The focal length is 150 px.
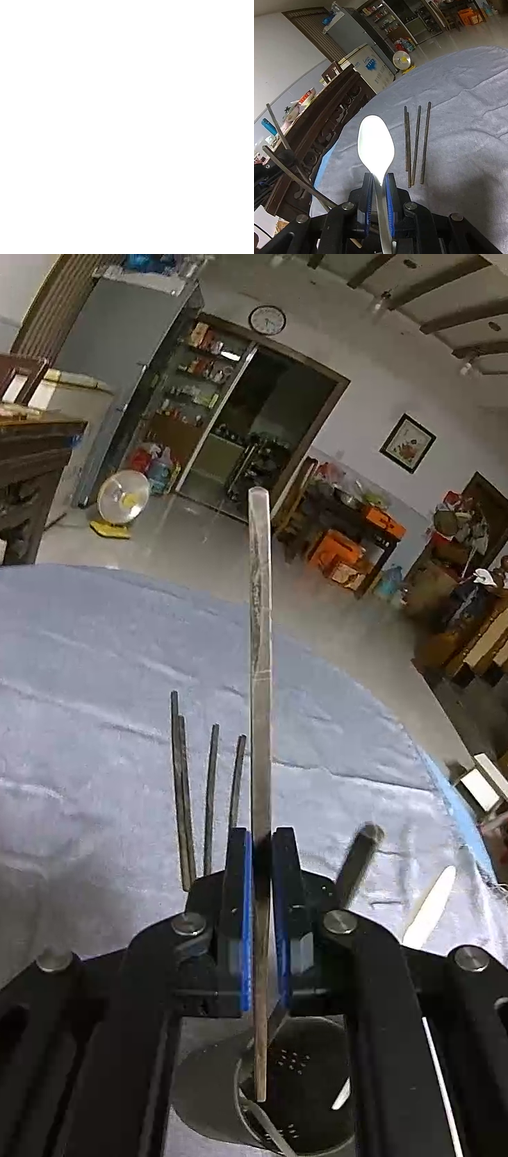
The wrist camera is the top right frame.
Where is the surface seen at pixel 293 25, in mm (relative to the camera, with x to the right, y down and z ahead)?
(-1546, -1885, 1891)

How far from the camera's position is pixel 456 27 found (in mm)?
2991

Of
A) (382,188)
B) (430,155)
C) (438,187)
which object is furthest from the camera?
(430,155)

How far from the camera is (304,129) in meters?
0.570

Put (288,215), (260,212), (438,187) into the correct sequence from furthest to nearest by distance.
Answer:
(260,212), (288,215), (438,187)

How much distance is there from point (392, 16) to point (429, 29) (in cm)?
133.6

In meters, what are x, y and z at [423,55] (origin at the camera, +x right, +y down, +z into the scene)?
(0.932, -1.594, 2.947)

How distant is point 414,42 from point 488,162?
179.98 inches

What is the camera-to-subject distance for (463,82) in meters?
0.372

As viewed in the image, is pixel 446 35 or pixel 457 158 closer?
pixel 457 158

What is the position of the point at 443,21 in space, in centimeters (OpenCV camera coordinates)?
(179.8, -306.6, 320.3)

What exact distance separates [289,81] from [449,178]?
2035 millimetres

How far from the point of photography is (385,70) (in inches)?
101.07

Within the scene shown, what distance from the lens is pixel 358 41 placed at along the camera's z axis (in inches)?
101.98

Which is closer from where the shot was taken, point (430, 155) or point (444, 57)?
point (430, 155)

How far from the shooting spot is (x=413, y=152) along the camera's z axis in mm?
321

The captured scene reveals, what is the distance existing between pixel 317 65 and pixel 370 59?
865 millimetres

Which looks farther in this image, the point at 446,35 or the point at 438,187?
the point at 446,35

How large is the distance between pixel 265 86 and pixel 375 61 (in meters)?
1.723

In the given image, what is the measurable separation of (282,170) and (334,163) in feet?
1.269

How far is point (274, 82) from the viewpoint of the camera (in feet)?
4.707

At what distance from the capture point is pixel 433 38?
3.586m

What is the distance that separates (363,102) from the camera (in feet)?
3.251
